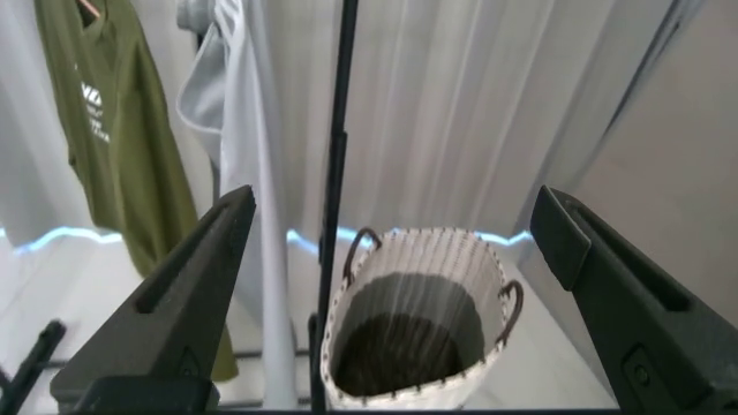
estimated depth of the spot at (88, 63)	467 millimeters
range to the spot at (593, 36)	1197 millimeters
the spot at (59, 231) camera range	1319 millimeters
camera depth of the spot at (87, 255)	1260 millimeters
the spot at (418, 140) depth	1326 millimeters
